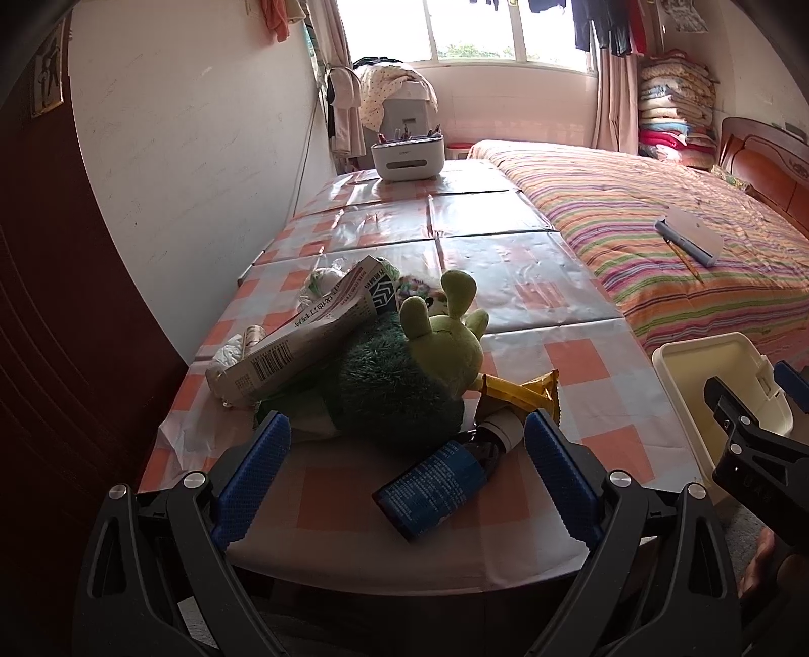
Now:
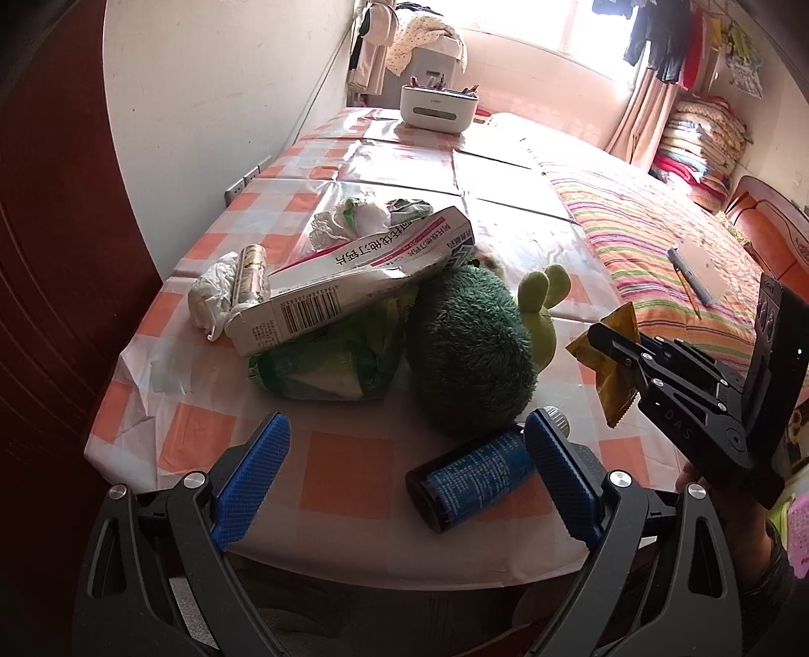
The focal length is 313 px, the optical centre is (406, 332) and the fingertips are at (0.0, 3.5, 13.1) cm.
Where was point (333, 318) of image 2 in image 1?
[291, 365]
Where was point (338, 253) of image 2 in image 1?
[297, 318]
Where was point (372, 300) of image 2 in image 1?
[313, 346]
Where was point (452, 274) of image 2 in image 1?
[383, 312]
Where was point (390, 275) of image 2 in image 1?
[324, 322]
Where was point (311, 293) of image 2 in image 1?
[270, 348]
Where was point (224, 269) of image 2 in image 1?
[230, 349]
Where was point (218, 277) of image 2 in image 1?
[225, 357]
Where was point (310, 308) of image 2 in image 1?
[271, 360]
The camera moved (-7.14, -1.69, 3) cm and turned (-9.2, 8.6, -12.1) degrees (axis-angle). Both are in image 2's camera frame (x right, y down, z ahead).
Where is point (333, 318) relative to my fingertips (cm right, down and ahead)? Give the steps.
Same point in image 1: (291, 365)
Lens distortion: small
With the camera's turn undone = (291, 365) rotated by (9.2, -8.6, 12.1) degrees = (235, 284)
Shift in x = 235 - 333 = -98 px
Pixels from centre = 235 - 406 = -171 px
Depth = (focal length * move right - pixels from centre * move ahead) / shift = (313 * (-7.14) - (-171) * 3) / (-98) = (-2234.82 - (-513)) / (-98) = -1721.82 / (-98) = 17.6 cm
Right of the camera = (x - centre x) * depth / focal length = (333 - 406) * 17.6 / 313 = -4.1 cm
Down from the camera = (y - centre y) * depth / focal length = (318 - 332) * 17.6 / 313 = -0.8 cm
From the fingertips = (right, down, depth) - fingertips = (-4.1, -0.8, 17.6) - (0.0, 3.5, 13.1) = (-4.1, -4.3, 4.5) cm
Between the fingers? no
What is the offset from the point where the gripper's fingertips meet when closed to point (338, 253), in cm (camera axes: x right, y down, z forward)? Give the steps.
Same point in image 1: (297, 318)
Lens distortion: small
With the camera's turn undone = (297, 318) rotated by (9.2, -8.6, 12.1) degrees = (249, 234)
Shift in x = 249 - 338 = -89 px
Pixels from centre = 249 - 406 = -157 px
Depth = (focal length * move right - pixels from centre * move ahead) / shift = (313 * (-7.14) - (-157) * 3) / (-89) = (-2234.82 - (-471)) / (-89) = -1763.82 / (-89) = 19.8 cm
Right of the camera ≈ -4.5 cm
Down from the camera ≈ -5.2 cm
From the fingertips = (right, down, depth) - fingertips = (-4.5, -5.2, 19.8) - (0.0, 3.5, 13.1) = (-4.5, -8.7, 6.7) cm
Between the fingers? no
